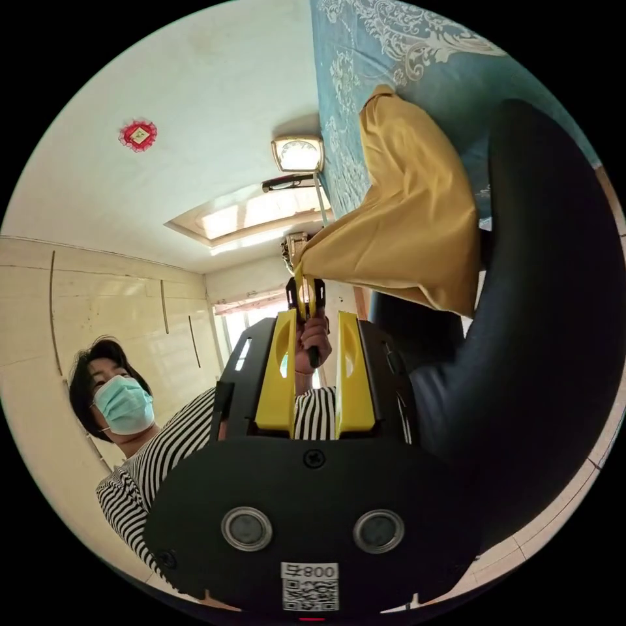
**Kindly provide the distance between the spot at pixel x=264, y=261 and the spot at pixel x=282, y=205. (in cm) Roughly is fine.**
Somewhere around 165 cm.

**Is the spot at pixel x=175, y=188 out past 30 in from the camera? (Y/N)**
Y

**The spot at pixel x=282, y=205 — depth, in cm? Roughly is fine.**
223 cm, roughly.

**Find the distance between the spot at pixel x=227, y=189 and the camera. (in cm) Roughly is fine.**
About 149 cm from the camera.

